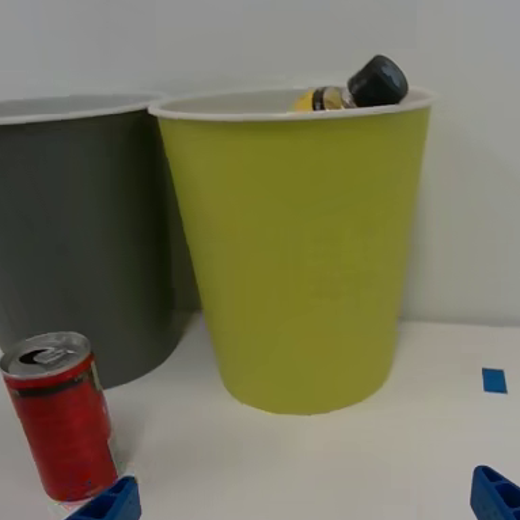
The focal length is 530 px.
Does the light green bin at [302, 250] fit in 25 centimeters of space side to side?
[1] No
[2] Yes
-> 2
From this vantage point, how far off is the gray bin at [67, 236]?
[1] 6 centimeters
[2] 11 centimeters
[3] 39 centimeters
[4] 21 centimeters
-> 3
Where along the depth axis is the red can at [61, 414], counting from the camera?
[1] 8 centimeters
[2] 32 centimeters
[3] 4 centimeters
[4] 16 centimeters
-> 2
How long is it, the light green bin at [302, 250]?
[1] 28 centimeters
[2] 16 centimeters
-> 1
